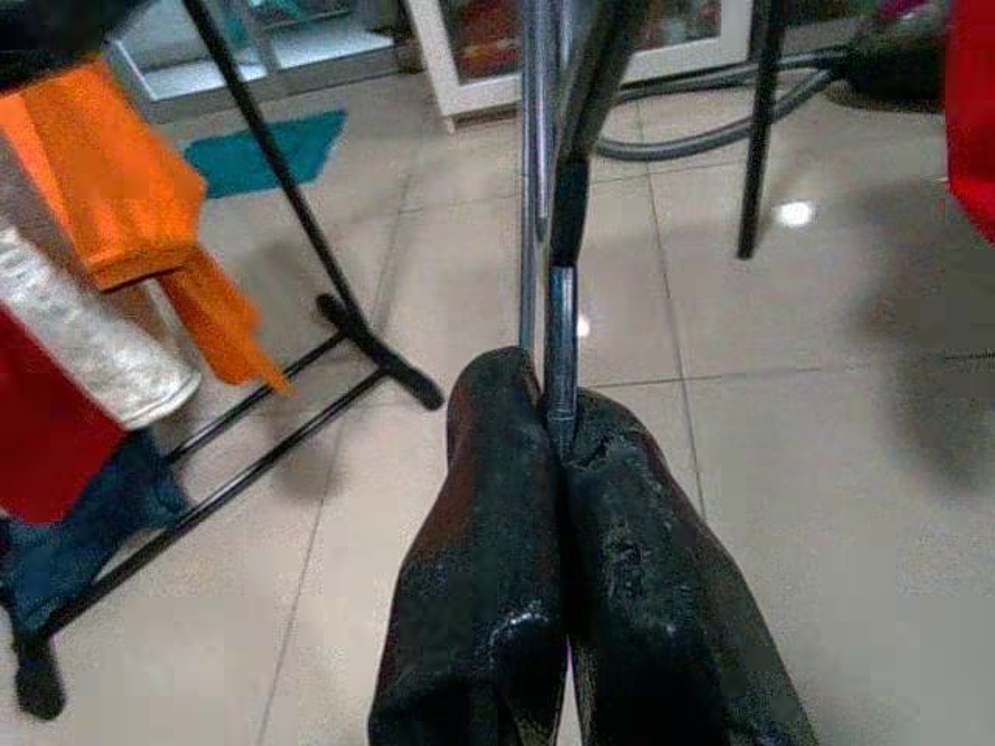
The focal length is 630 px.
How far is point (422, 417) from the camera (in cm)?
99.2
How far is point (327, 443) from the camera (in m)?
1.01
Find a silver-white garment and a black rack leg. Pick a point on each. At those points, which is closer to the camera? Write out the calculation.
Silver-white garment: at (118, 366), depth ≈ 59.8 cm
Black rack leg: at (771, 47), depth ≈ 79.0 cm
Comparison: 59.8 < 79.0
Closer: silver-white garment
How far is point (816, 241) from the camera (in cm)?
101.8
